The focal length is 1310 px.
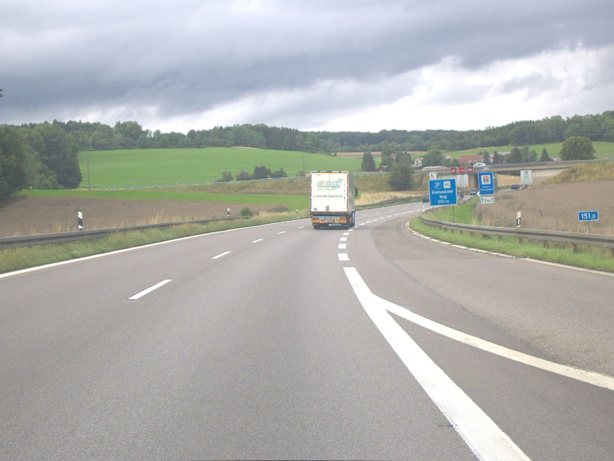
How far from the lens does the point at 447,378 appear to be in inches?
472

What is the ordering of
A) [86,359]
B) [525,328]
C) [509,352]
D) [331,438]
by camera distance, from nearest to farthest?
[331,438], [86,359], [509,352], [525,328]

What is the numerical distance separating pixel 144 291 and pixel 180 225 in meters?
40.7

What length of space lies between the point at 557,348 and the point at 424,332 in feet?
7.38

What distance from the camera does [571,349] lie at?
14.6 meters

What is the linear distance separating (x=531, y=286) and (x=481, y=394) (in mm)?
14755

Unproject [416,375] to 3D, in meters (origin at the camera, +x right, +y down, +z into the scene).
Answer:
(1.00, 1.31, 12.01)

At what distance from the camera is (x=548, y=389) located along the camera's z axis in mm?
11265

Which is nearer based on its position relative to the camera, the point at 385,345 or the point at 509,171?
the point at 385,345

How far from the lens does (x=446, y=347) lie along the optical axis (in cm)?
1470

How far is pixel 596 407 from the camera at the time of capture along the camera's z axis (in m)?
10.2

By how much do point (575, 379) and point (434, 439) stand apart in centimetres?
351

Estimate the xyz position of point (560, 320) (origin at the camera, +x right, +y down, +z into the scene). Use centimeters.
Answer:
(347, 122, 1809)

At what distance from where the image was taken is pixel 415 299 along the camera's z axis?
22004mm

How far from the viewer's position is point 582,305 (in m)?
20.6

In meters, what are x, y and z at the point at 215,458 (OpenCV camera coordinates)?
(-0.56, 1.38, 8.02)

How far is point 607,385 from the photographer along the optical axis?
11.6 metres

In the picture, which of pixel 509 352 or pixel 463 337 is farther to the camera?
pixel 463 337

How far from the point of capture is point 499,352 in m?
14.1

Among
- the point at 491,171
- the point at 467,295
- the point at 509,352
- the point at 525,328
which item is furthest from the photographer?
the point at 491,171

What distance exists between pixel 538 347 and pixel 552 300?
23.6ft

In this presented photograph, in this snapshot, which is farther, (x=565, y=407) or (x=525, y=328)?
(x=525, y=328)

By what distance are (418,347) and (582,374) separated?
266 cm
